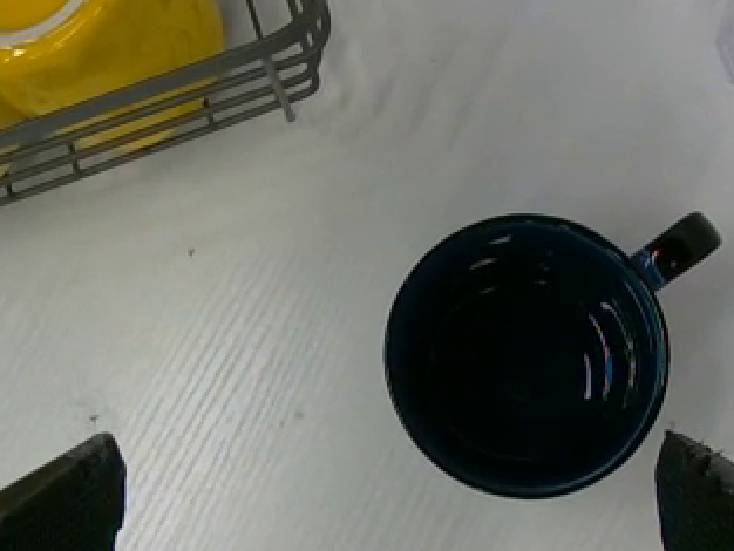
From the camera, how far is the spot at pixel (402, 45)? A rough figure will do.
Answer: Around 40 cm
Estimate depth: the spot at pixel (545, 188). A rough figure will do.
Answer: Around 38 cm
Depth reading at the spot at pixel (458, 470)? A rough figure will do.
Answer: Around 28 cm
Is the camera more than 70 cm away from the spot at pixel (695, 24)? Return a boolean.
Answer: False
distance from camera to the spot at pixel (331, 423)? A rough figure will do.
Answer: Around 37 cm
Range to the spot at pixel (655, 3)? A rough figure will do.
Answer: Around 38 cm
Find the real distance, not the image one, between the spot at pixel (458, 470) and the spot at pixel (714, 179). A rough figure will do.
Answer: Around 17 cm
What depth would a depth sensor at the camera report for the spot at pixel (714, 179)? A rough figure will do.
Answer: Around 37 cm
